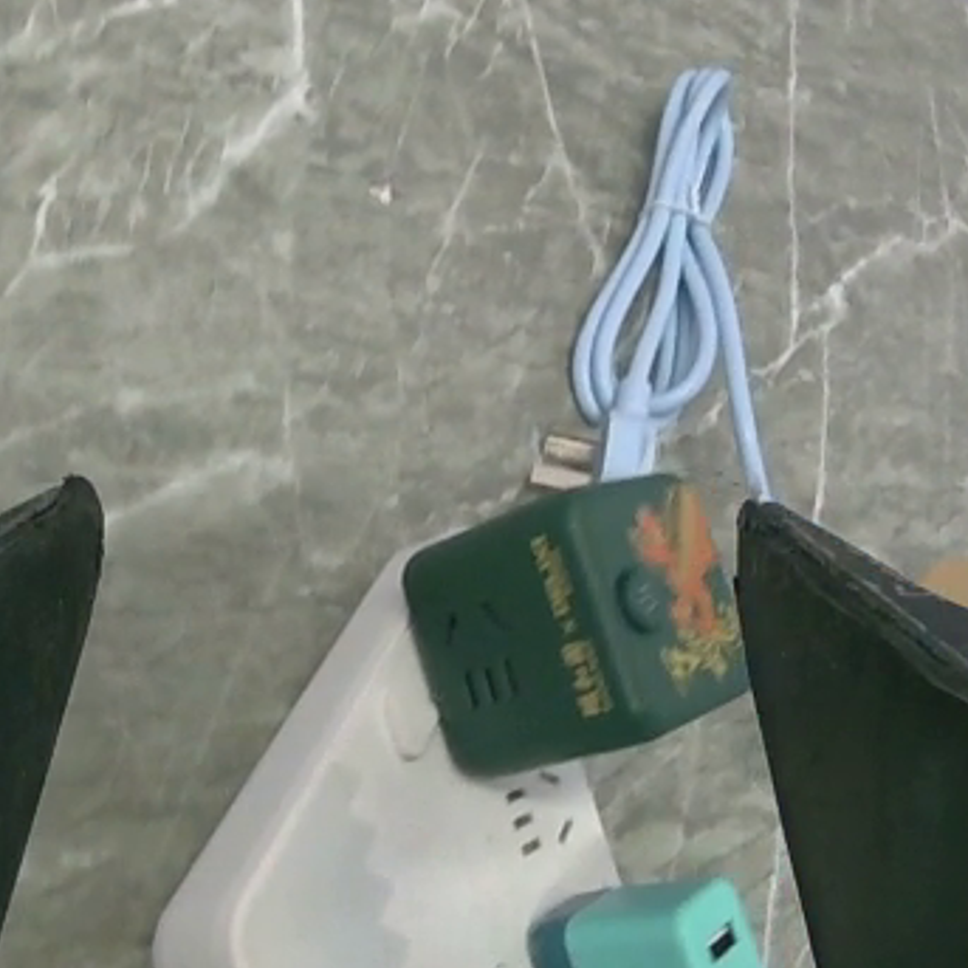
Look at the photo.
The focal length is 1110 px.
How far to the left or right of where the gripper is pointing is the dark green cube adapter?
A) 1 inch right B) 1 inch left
A
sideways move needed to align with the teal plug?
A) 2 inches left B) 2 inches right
B
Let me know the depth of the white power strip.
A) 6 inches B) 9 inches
B
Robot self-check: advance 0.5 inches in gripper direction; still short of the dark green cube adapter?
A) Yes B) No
A
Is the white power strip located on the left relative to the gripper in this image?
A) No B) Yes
B
